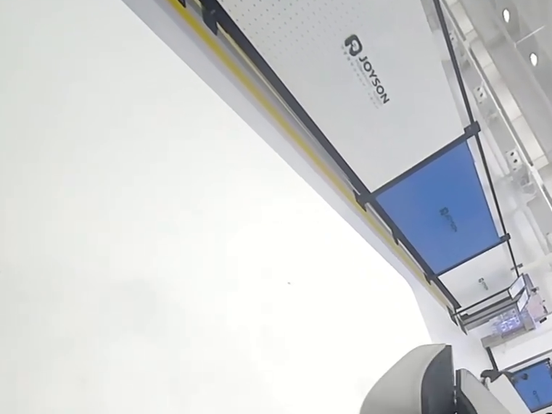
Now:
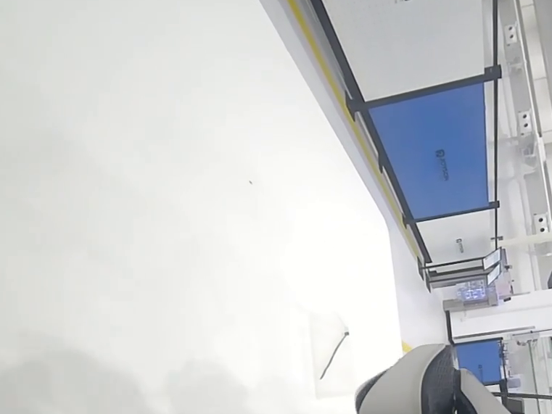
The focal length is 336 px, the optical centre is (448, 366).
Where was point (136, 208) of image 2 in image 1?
[200, 327]
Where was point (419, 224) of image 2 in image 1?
[441, 277]
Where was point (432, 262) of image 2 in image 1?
[462, 306]
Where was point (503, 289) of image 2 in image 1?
[536, 311]
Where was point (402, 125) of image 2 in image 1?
[407, 200]
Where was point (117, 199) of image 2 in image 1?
[184, 324]
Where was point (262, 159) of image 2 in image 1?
[292, 262]
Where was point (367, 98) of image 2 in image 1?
[372, 189]
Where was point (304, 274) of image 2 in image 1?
[347, 347]
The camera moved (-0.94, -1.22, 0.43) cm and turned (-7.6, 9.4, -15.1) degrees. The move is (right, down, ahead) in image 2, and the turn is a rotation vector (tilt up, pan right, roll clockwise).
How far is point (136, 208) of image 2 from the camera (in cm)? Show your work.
In image 1: (200, 327)
Lens distortion: too large to triangulate
Depth by eye: about 18.8 cm
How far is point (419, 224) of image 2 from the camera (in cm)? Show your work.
In image 1: (441, 277)
Lens distortion: small
With the camera's turn undone = (441, 277) rotated by (7.6, -9.4, 15.1) degrees = (415, 220)
Disparity in x = 415 - 419 = -4 px, too small to triangulate
Depth by eye: about 334.1 cm
